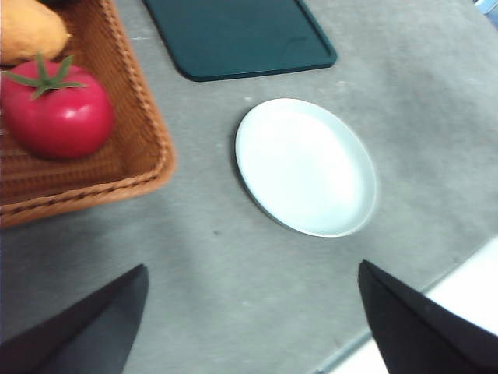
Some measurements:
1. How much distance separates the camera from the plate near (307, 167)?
~435 millimeters
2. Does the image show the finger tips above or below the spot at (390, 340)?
above
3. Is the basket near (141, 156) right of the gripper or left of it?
left
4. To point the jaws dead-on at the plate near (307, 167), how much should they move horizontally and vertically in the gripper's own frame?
64 millimeters to the right, 58 millimeters down
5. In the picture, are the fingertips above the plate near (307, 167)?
no
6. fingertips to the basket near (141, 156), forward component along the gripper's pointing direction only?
~201 millimeters
